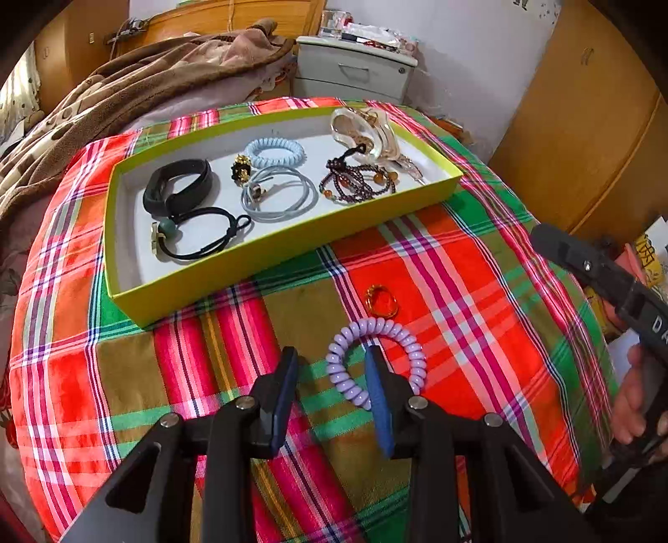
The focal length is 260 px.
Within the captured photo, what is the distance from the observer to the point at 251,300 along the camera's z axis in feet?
0.447

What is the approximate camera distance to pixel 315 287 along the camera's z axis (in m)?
0.147

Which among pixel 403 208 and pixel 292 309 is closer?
pixel 292 309

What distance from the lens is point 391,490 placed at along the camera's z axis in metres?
0.095

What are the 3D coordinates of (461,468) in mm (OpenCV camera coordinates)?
(73, 101, 102)

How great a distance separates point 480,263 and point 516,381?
3.91 inches

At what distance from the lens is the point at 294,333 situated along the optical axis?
13.2 centimetres

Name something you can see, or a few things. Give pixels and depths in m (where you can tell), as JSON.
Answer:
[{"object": "plaid cloth", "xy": [459, 293], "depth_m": 0.166}, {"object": "gold ring", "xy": [381, 302]}, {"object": "beaded bracelet", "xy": [359, 184]}, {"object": "yellow-green box", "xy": [267, 251], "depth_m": 0.133}, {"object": "lilac spiral hair tie", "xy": [411, 351]}]

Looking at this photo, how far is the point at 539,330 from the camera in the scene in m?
0.163

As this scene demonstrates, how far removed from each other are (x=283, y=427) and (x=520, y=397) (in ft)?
0.524

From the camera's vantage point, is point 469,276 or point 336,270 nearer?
point 336,270

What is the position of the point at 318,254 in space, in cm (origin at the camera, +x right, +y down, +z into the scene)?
(-0.8, -2.1, 16.2)

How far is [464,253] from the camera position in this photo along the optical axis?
187mm

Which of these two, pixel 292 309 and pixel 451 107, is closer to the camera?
pixel 292 309

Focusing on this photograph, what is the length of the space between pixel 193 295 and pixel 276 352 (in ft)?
0.176

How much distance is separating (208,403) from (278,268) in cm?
8.6

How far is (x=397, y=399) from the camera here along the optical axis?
0.082m

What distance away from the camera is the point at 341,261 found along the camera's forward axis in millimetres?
161
